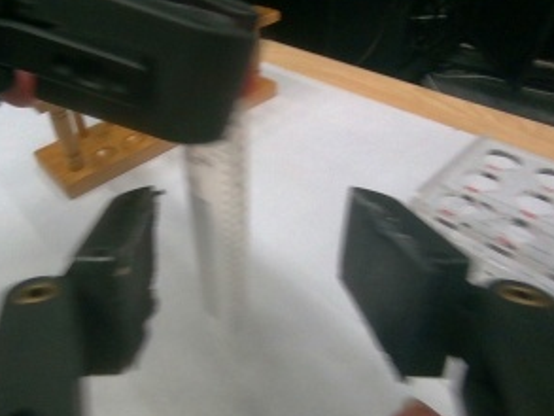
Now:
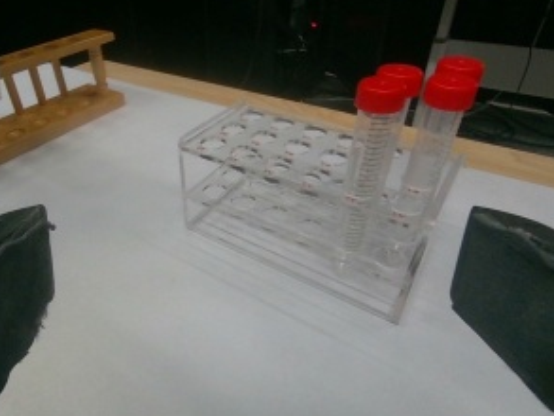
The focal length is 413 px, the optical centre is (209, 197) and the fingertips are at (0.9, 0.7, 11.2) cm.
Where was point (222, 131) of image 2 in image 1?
[466, 181]
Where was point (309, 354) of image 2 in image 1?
out of view
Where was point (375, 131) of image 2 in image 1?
out of view
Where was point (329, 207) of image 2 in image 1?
out of view
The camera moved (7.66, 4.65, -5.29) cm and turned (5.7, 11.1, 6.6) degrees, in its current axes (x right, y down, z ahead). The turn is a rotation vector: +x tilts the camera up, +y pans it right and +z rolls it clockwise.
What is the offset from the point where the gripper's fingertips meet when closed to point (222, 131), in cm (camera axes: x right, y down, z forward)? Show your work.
Same point in image 1: (466, 181)
Lens distortion: small
Corrected for the turn = (466, 181) rotated by (-5.7, -11.1, -6.6) degrees = (365, 199)
Disparity in x = 365 - 222 = 143 px
Pixels from centre = 365 - 209 = 156 px
Depth = (focal length * move right - pixels from centre * move ahead) / disparity = (413 * 7.66 - 156 * (-5.29)) / 143 = (3163.58 - (-825.24)) / 143 = 3988.82 / 143 = 27.9 cm
Right of the camera = (x - centre x) * depth / focal length = (222 - 209) * 27.9 / 413 = 0.9 cm
Down from the camera = (y - centre y) * depth / focal length = (131 - 197) * 27.9 / 413 = -4.5 cm
From the fingertips = (right, down, depth) - fingertips = (0.9, -4.5, 27.9) - (0.9, 0.7, 11.2) = (0.0, -5.2, 16.7) cm
Between the fingers? no
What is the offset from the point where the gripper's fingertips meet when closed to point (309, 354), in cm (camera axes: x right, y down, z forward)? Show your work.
Same point in image 1: out of view, so can't triangulate
Depth: about 21.7 cm
Right of the camera = (x - centre x) * depth / focal length = (309 - 209) * 21.7 / 413 = 5.3 cm
Down from the camera = (y - centre y) * depth / focal length = (354 - 197) * 21.7 / 413 = 8.2 cm
From the fingertips = (right, down, depth) - fingertips = (5.3, 8.2, 21.7) - (0.9, 0.7, 11.2) = (4.4, 7.5, 10.5) cm
Between the fingers? no
